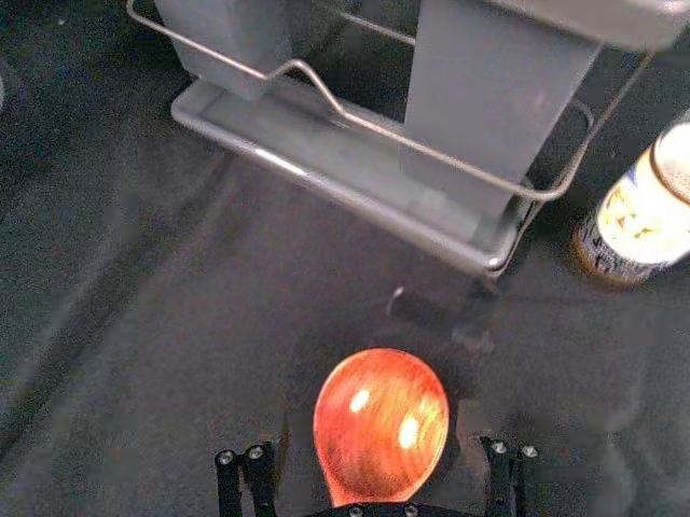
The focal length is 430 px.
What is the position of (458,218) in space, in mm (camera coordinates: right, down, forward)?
(68, -25, 252)

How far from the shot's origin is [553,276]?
25.1 centimetres

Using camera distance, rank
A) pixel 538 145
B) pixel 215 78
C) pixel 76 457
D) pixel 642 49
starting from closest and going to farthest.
1. pixel 642 49
2. pixel 538 145
3. pixel 76 457
4. pixel 215 78

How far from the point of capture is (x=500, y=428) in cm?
22.4

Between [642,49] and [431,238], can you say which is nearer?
[642,49]

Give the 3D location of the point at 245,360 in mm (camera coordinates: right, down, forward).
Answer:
(-56, 57, 240)

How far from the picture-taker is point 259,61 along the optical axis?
231 mm

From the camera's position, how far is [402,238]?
10.20 inches

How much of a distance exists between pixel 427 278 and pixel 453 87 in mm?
115

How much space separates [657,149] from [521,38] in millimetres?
93

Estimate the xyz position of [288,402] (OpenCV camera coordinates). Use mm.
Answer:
(-31, 78, 233)

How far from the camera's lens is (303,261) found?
0.842ft

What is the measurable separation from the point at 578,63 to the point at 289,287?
0.584 feet

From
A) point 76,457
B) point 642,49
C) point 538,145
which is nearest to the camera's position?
point 642,49

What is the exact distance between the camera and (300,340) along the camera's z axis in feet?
0.796

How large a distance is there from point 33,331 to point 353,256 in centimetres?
19.4

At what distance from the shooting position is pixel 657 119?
0.988 ft

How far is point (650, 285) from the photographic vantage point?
24.4 cm

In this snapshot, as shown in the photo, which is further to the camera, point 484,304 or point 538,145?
point 484,304

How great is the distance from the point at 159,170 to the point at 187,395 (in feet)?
0.494

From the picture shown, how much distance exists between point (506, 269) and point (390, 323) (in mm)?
77

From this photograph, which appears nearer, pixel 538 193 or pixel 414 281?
pixel 538 193

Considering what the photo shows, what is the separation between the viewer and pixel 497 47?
14.4 centimetres
